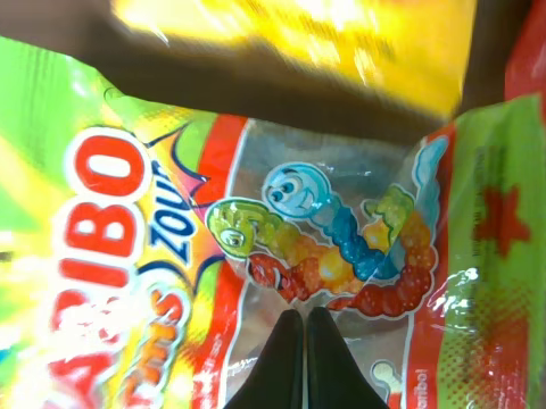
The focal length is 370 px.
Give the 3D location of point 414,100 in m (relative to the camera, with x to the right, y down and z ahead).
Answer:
(0.047, -0.034, 0.118)

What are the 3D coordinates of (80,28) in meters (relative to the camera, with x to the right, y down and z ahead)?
(-0.068, -0.062, 0.134)

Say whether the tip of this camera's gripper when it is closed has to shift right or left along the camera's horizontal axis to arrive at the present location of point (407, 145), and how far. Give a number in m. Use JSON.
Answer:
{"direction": "right", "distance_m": 0.038}

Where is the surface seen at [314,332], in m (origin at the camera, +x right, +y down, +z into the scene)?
(0.009, 0.028, 0.080)

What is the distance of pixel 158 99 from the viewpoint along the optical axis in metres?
0.13

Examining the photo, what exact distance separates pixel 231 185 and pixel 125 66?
0.199 feet

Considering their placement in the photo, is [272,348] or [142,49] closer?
[272,348]

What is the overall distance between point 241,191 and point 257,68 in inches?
1.79

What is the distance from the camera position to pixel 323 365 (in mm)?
67

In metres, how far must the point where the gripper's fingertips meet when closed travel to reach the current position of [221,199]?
0.05

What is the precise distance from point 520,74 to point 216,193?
103 millimetres

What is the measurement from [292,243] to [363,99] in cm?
5.5

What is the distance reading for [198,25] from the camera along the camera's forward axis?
12.5cm

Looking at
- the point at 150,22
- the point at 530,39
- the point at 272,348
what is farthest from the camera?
the point at 150,22

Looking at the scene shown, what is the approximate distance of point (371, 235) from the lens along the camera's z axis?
4.45 inches

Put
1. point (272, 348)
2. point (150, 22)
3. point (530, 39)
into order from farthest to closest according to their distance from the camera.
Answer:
point (150, 22), point (530, 39), point (272, 348)

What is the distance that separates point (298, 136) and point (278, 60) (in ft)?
0.10

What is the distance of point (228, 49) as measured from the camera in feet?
0.42

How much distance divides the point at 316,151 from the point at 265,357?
0.07 m

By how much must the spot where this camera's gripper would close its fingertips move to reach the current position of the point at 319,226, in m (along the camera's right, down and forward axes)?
(0.008, -0.028, 0.018)

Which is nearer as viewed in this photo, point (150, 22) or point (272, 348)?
point (272, 348)

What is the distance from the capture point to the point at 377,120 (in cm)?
12.3

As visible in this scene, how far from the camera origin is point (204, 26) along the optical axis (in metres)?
0.12

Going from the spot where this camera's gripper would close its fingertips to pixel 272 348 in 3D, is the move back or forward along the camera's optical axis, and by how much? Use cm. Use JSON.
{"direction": "back", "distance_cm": 2.1}

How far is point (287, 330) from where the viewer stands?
8.2 centimetres

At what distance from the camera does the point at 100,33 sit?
0.438 feet
